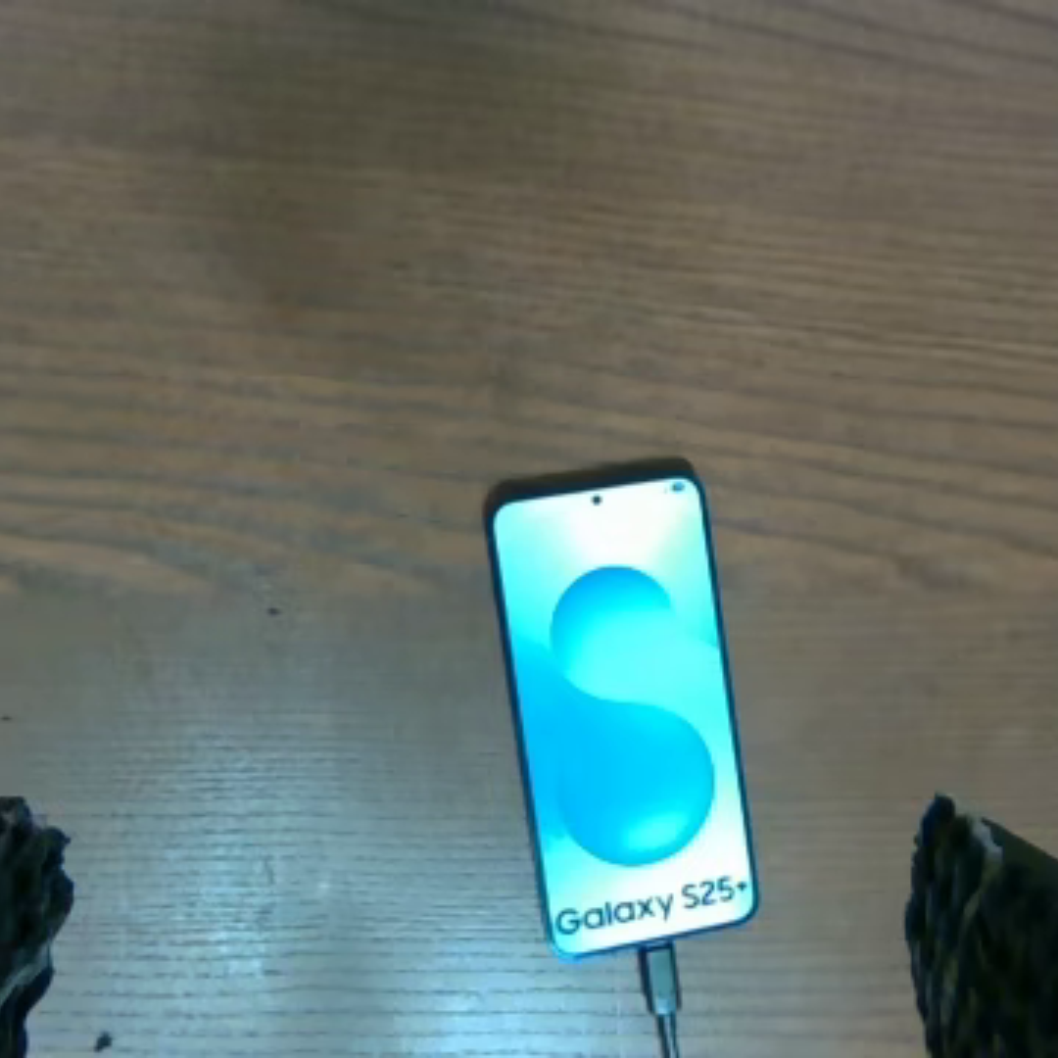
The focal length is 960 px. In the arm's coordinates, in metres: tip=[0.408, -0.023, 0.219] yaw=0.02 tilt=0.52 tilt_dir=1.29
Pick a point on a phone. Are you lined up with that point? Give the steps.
Phone: at (615, 650)
Going straight down, the gripper lands at: (379, 654)
Error right in the image ~ 0.078 m
Error up in the image ~ 0.000 m
Image right, in the arm's axes = (cos(yaw), sin(yaw)) = (cos(0.02), sin(0.02)) = (1.000, 0.020)
Image up, in the arm's axes = (-sin(yaw), cos(yaw)) = (-0.020, 1.000)
Move = error right * image right + error up * image up = 0.078 * (1.000, 0.020) + 0.000 * (-0.020, 1.000) = (0.078, 0.002) m
New position = tip + move = (0.408, -0.023) + (0.078, 0.002) = (0.486, -0.021) m
Distance to move = sqrt(0.078**2 + 0.002**2) = 0.078 m
Lined up (within 0.02 m)? 0.078 >= 0.02, so no
